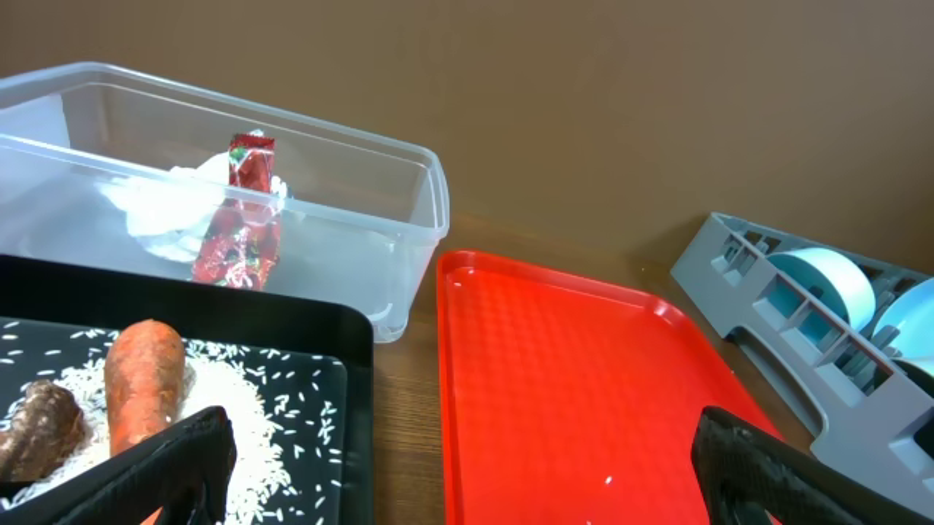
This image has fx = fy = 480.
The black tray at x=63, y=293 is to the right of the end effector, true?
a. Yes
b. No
b. No
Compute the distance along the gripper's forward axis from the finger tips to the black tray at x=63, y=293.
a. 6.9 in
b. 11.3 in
a. 6.9 in
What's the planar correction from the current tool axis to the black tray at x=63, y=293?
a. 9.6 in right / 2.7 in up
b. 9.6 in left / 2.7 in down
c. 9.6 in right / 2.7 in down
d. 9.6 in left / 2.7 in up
b. 9.6 in left / 2.7 in down
